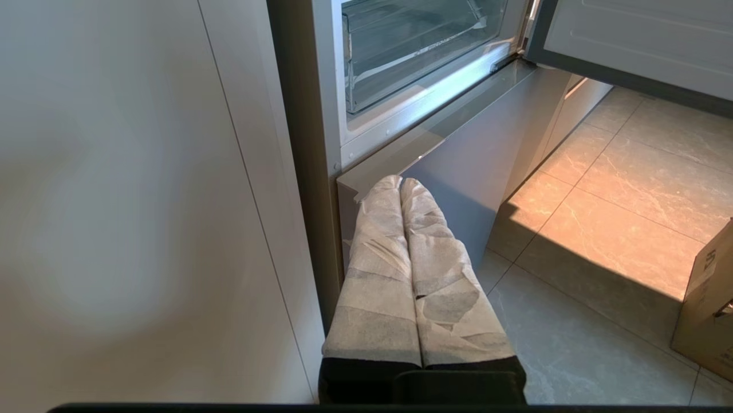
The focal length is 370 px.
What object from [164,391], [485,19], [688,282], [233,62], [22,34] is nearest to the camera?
[22,34]

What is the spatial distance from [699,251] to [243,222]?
1702 mm

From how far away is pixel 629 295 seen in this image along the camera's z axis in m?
1.299

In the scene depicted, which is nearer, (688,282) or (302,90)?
(302,90)

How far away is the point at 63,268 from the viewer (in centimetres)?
30.7

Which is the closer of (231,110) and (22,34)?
(22,34)

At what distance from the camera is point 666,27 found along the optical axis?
1.985ft

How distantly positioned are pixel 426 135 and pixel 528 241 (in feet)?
3.432

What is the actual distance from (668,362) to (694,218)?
754 millimetres

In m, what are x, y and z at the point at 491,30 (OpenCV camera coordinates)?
(0.251, -0.370, 0.763)

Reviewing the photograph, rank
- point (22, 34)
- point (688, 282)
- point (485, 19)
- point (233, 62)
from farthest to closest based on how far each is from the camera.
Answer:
1. point (688, 282)
2. point (485, 19)
3. point (233, 62)
4. point (22, 34)

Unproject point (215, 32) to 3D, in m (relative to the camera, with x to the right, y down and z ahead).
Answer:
(-0.129, -0.150, 0.313)

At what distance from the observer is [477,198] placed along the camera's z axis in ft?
2.890

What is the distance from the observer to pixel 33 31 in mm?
220

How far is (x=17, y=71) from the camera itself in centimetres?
22.3

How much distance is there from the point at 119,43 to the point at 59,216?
13.8 cm

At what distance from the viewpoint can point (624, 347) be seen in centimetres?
116.6

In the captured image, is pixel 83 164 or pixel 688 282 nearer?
pixel 83 164

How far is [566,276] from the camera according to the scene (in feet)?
4.443

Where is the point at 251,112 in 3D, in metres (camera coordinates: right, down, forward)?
(-0.120, -0.101, 0.383)

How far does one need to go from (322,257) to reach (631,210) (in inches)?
60.50

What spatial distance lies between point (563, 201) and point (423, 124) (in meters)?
1.259

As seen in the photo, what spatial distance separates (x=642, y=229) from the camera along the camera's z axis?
1.513 m
